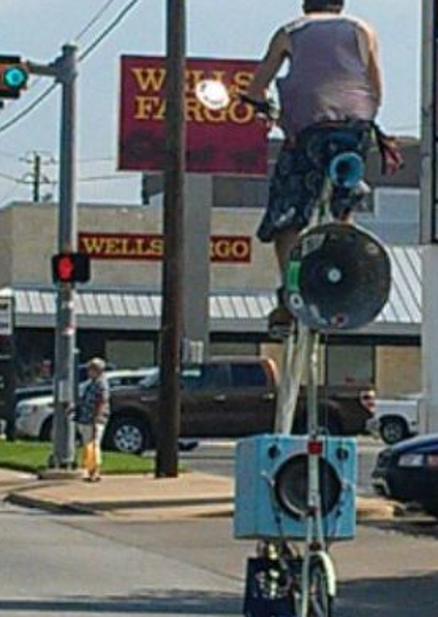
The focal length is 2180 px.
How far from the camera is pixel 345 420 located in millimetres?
41726

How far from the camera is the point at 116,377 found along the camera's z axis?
41.2 metres

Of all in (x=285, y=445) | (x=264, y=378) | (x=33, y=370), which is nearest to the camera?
(x=285, y=445)

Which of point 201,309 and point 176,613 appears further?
point 201,309

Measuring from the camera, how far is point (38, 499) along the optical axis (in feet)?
88.6

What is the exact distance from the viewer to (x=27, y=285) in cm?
6055

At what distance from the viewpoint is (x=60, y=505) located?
26109 mm

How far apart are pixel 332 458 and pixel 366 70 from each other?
1875 mm

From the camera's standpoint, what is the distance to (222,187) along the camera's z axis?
246 feet

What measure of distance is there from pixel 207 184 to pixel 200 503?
28.1 metres

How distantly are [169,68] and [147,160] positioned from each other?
26259 mm

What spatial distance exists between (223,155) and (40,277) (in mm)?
7843

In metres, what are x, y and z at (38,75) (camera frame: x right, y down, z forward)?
(-2.46, -3.18, 29.83)

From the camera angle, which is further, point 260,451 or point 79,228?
point 79,228

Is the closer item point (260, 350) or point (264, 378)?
point (264, 378)

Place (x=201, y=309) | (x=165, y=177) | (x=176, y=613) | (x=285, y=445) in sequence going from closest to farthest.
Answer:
1. (x=285, y=445)
2. (x=176, y=613)
3. (x=165, y=177)
4. (x=201, y=309)

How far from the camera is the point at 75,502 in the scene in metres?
26.1

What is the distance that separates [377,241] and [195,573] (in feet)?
27.4

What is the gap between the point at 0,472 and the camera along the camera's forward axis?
107ft

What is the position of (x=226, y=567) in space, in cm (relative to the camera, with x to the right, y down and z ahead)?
(7, 224, 1889)

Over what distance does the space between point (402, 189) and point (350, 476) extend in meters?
59.4

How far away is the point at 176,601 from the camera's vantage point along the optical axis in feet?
52.4

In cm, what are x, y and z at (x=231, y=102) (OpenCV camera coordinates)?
(30, -493, 5217)
